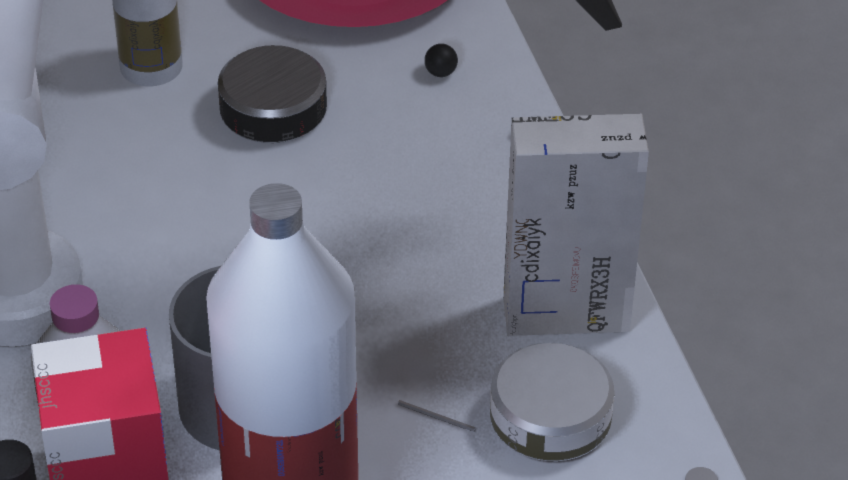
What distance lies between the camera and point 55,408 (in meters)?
1.356

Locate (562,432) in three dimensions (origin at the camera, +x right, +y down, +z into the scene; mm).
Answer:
(94, 130, 1561)

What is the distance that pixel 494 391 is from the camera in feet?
5.203

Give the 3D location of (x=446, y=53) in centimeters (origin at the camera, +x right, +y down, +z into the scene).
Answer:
(1.8, -14.9, 184.7)

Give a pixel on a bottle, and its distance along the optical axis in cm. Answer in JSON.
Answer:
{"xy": [283, 350], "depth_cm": 134.3}

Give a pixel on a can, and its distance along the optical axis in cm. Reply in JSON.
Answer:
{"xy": [551, 401], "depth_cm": 157.7}

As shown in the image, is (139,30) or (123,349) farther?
(139,30)

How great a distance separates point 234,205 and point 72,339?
381 millimetres

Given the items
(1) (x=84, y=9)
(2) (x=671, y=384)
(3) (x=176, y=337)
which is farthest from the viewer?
(1) (x=84, y=9)

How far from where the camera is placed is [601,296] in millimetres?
1642

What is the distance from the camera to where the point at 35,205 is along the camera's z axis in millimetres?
1602

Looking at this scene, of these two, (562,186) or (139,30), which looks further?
(139,30)

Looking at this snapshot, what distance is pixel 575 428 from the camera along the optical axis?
1.563 meters

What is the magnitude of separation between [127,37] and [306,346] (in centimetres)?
55.2

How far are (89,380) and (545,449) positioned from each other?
35.0cm

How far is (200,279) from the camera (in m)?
1.576

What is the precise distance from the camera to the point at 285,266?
1.328m

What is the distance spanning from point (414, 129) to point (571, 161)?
29.7 centimetres

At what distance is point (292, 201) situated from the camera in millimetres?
1318
